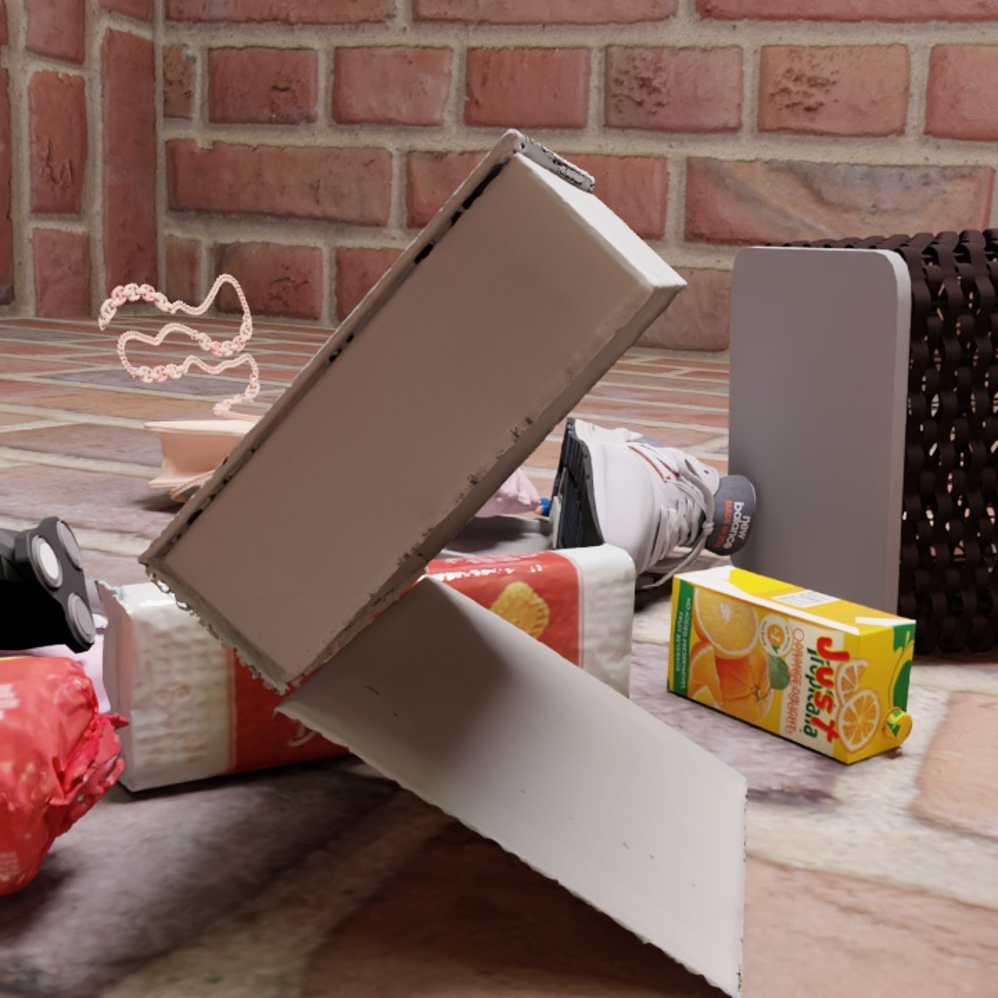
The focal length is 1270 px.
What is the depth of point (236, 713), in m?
0.52
